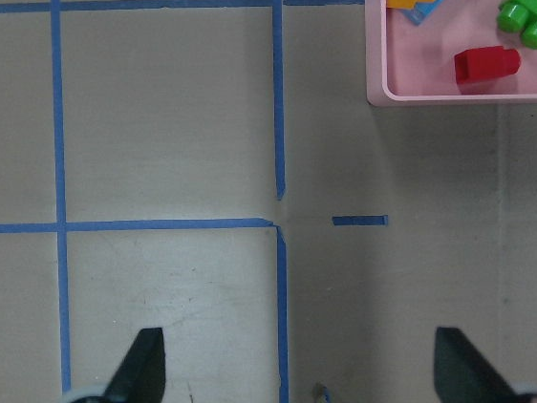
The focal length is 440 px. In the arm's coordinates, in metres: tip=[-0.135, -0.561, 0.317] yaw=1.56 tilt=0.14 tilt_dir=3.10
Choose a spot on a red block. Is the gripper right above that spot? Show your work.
Red block: at (486, 66)
Where the gripper would land: (281, 235)
Error right in the picture ≈ 0.208 m
Error up in the picture ≈ 0.170 m
Picture right, in the arm's axes = (cos(yaw), sin(yaw)) = (cos(1.56), sin(1.56)) = (0.011, 1.000)
Picture up, in the arm's axes = (-sin(yaw), cos(yaw)) = (-1.000, 0.011)
Move = error right × picture right + error up × picture up = 0.208 × (0.011, 1.000) + 0.170 × (-1.000, 0.011) = (-0.168, 0.210) m
Target = tip + move = (-0.135, -0.561) + (-0.168, 0.210) = (-0.303, -0.351) m
Length of the move = √((-0.168)² + 0.210²) = 0.269 m
Lined up (within 0.02 m)? 0.269 ≥ 0.02, so no
